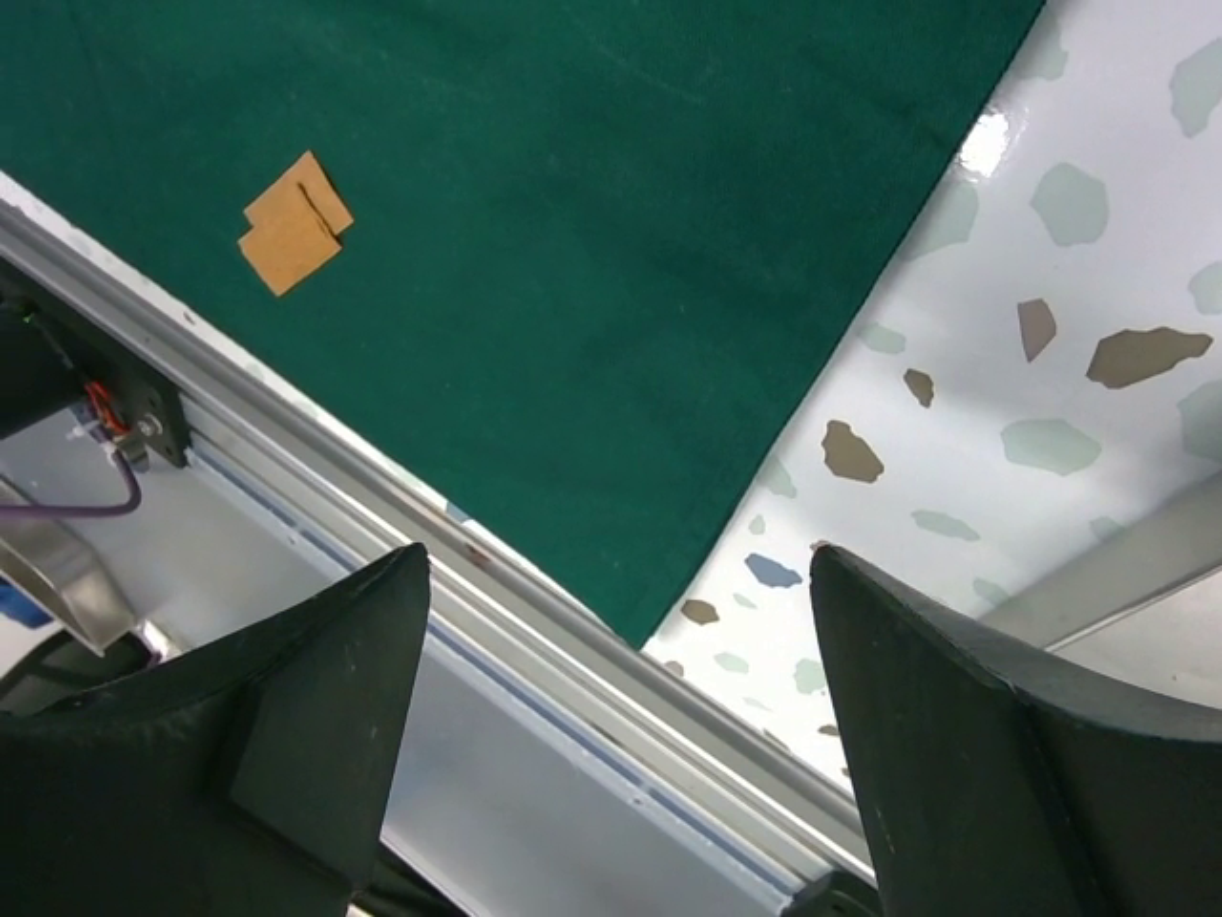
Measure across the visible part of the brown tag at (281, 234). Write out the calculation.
Actual size ≈ 3.0 cm
Edges: (258, 202), (310, 272)
Apparent size = √((310 - 258)² + (272 - 202)²) = 87 px
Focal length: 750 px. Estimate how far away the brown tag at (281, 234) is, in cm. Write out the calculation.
Distance from the camera = focal length · actual size / apparent size = 750 · 3.0 / 87 = 25.9 cm
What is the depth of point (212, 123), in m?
0.256
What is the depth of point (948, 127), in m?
0.138
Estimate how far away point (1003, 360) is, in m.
0.161
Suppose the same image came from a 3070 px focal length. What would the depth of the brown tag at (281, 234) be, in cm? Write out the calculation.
Distance from the camera = focal length · actual size / apparent size = 3070 · 3.0 / 87 = 105.9 cm
